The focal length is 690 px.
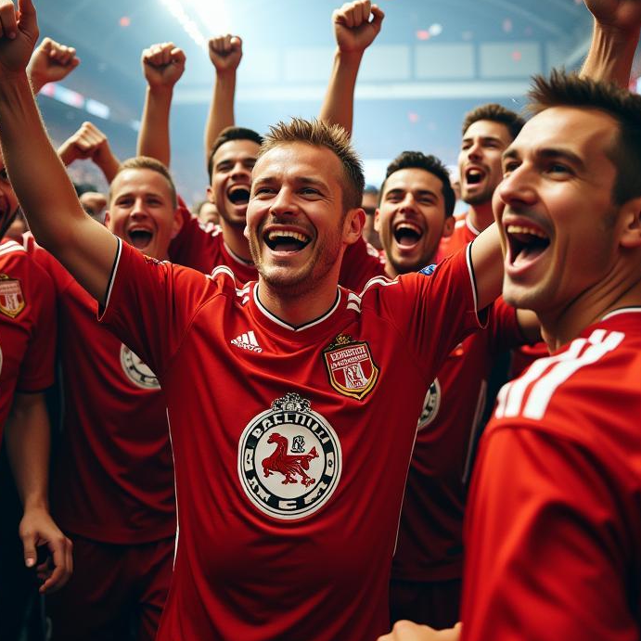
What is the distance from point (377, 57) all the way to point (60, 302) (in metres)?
32.3

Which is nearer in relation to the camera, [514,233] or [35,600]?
[514,233]

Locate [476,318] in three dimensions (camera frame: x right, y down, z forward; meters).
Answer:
(0.49, -0.01, 2.18)

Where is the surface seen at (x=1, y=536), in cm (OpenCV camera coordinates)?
(-168, 113, 367)

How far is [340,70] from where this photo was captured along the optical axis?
3050mm

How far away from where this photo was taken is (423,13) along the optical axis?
100 feet

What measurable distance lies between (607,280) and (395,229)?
2.09 metres

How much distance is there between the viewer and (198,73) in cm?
3358

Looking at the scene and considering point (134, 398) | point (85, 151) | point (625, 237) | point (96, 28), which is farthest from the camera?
point (96, 28)

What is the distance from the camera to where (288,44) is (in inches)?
1281

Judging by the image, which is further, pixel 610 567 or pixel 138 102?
pixel 138 102

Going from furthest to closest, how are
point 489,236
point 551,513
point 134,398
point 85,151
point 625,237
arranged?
point 85,151 > point 134,398 > point 489,236 > point 625,237 > point 551,513

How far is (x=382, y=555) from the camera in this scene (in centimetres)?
198

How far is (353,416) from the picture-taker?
1993mm

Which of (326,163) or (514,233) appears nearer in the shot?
(514,233)

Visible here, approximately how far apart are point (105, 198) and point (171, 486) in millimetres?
2887

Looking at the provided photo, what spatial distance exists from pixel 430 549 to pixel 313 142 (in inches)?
66.4

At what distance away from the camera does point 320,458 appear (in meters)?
1.93

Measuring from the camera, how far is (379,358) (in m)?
2.10

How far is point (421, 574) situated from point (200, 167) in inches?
1423

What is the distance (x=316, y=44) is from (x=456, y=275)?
108 feet

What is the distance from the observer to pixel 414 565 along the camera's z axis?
286 cm

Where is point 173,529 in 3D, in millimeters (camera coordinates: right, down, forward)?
(-627, 878, 2980)
